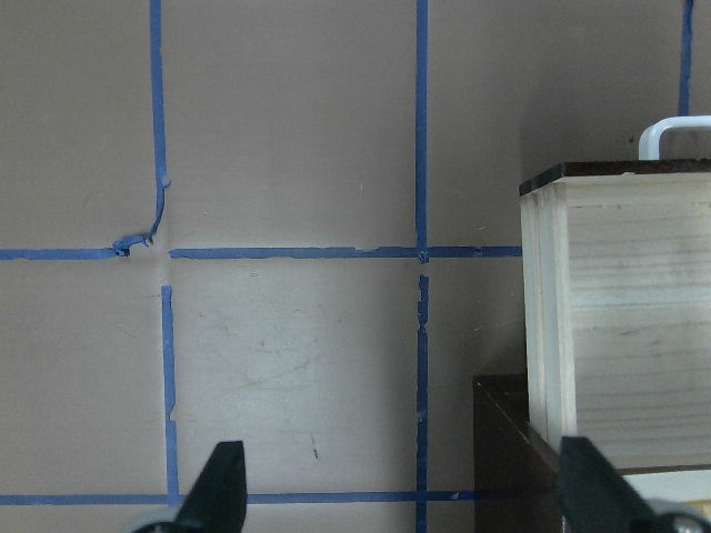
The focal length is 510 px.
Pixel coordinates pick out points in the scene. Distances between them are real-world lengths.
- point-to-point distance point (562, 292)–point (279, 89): 0.300 m
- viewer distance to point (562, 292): 0.331 m
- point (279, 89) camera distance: 0.463 m
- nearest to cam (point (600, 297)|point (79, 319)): point (600, 297)
